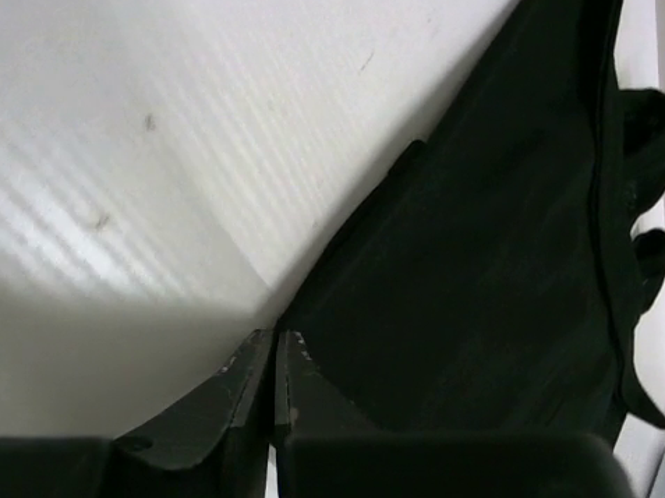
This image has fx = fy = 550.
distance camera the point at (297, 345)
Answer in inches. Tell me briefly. From where the picture was taken, the point at (297, 345) is about 5.0 inches away.
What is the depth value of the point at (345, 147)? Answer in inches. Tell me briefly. In camera coordinates, the point at (345, 147) has a depth of 6.6 inches.
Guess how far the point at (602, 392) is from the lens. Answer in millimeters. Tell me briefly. The point at (602, 392) sits 398 millimeters from the camera.
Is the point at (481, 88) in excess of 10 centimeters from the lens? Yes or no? Yes
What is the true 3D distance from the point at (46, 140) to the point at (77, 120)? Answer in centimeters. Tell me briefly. The point at (77, 120) lies at a distance from the point at (46, 140) of about 0.7 centimeters.
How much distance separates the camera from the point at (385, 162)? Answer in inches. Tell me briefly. The point at (385, 162) lies at roughly 7.3 inches from the camera.
